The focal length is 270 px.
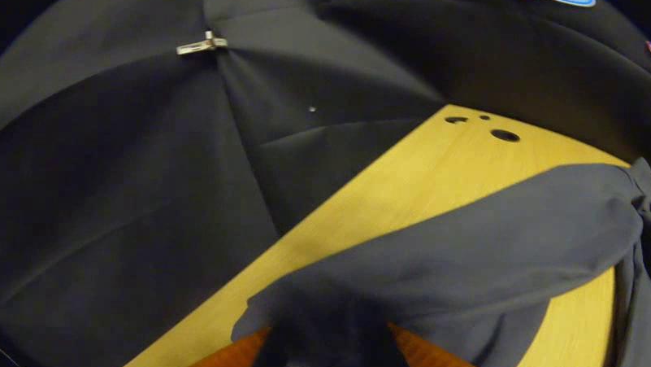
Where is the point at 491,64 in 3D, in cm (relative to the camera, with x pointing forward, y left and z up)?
(37.8, -30.8, 27.5)

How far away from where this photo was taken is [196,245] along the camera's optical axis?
52.2cm

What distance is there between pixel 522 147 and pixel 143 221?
726 mm

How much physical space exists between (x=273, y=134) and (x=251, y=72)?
0.541 feet

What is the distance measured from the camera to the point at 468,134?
39.5 centimetres

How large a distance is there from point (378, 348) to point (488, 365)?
73mm

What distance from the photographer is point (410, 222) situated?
22.9cm

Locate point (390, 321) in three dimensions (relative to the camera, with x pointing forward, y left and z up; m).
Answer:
(0.130, -0.039, -0.091)

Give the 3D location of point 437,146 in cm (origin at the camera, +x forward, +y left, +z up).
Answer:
(36.6, -16.7, 6.9)

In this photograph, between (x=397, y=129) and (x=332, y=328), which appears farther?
(x=397, y=129)

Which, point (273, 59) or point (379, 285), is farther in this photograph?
point (273, 59)

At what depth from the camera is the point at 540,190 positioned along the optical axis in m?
0.223

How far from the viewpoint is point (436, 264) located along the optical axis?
166 millimetres

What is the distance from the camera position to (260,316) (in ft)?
0.457

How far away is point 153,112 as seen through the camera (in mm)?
407

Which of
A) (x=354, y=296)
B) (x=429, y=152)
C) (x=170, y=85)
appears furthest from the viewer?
(x=170, y=85)

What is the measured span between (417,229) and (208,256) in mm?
513

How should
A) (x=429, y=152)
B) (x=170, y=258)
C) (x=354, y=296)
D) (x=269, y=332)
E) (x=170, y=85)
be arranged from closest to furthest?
1. (x=269, y=332)
2. (x=354, y=296)
3. (x=429, y=152)
4. (x=170, y=85)
5. (x=170, y=258)

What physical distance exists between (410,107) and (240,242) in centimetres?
52.8

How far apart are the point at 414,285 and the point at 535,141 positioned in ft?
1.381

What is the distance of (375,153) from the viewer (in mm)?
599

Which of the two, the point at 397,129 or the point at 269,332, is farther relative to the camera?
the point at 397,129

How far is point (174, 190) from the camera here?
0.475 m
